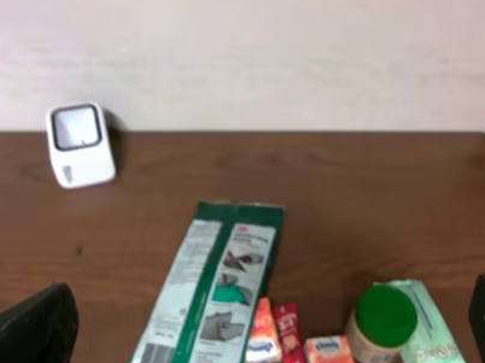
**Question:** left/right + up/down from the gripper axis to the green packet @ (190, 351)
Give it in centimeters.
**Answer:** left 8.9 cm / down 30.6 cm

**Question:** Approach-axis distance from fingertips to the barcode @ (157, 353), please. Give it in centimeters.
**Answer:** approximately 24.9 cm

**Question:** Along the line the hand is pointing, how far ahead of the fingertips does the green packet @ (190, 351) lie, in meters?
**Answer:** approximately 0.251 m

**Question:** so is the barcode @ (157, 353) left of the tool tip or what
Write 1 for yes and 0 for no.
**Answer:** 1

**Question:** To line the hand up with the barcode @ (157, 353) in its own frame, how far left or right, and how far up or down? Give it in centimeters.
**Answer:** left 12.7 cm / down 30.9 cm

